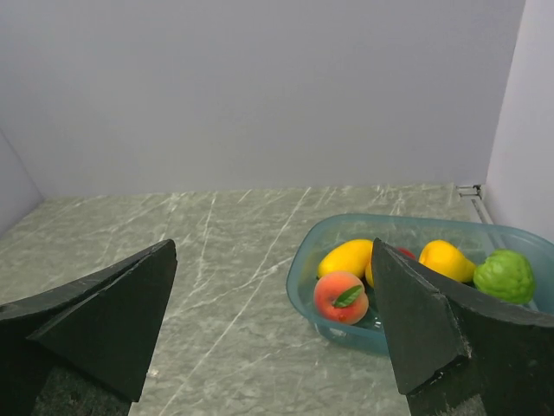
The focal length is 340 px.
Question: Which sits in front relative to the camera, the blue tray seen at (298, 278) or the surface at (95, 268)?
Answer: the blue tray seen at (298, 278)

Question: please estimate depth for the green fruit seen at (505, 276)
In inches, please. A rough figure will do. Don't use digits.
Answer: eighteen inches

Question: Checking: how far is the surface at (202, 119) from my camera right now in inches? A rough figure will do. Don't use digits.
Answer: thirty-one inches

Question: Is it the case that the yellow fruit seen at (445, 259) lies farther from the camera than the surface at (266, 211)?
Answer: no

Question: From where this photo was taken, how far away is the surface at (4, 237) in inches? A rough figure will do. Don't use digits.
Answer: thirty-three inches

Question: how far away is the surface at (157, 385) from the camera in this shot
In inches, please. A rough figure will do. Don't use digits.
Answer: nineteen inches

